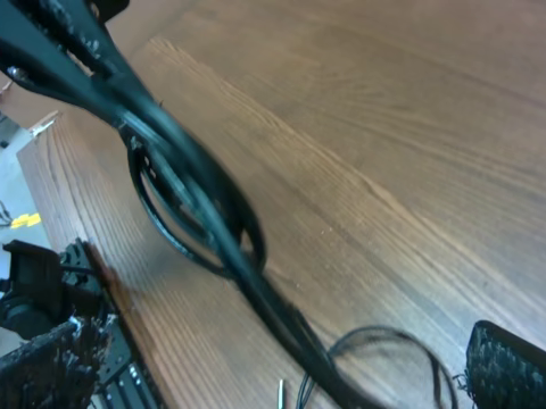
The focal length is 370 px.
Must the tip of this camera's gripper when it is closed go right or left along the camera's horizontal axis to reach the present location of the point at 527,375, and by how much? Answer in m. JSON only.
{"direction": "right", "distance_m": 0.045}

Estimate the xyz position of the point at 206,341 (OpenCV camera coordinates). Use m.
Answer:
(-0.081, 0.168, 0.455)

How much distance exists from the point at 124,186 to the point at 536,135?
2.041 ft

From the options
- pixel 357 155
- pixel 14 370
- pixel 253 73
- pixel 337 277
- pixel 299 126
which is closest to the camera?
pixel 14 370

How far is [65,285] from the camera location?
0.455 metres

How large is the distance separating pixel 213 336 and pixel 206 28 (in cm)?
66.5

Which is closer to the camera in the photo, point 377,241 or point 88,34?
point 88,34

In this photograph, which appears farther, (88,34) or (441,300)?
(441,300)

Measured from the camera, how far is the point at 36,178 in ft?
2.544

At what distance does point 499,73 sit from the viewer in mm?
483

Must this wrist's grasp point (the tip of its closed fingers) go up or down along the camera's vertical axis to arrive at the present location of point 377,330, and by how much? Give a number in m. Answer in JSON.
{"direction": "down", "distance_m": 0.099}

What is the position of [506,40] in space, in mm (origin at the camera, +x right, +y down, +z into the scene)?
(333, -234, 504)

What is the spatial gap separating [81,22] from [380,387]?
1.237 ft

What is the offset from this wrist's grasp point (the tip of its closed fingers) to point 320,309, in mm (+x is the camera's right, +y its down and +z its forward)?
(50, 86, 325)

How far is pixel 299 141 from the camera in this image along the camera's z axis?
555 mm

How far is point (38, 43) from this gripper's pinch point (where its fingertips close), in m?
0.129

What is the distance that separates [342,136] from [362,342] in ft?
0.927

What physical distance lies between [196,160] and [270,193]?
40.7 cm

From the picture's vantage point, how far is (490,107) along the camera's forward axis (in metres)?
0.462

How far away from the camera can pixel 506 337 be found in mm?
78

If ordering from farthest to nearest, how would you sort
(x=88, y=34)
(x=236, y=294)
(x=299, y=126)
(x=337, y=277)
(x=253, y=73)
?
(x=253, y=73) > (x=299, y=126) > (x=236, y=294) > (x=337, y=277) > (x=88, y=34)

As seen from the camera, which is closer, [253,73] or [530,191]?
[530,191]

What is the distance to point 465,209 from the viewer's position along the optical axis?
0.411 metres

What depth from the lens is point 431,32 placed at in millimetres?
566

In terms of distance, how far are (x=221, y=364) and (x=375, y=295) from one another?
196mm

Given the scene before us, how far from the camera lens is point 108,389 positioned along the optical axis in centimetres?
45.6

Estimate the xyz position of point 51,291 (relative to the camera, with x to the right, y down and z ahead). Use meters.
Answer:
(-0.243, 0.096, 0.416)
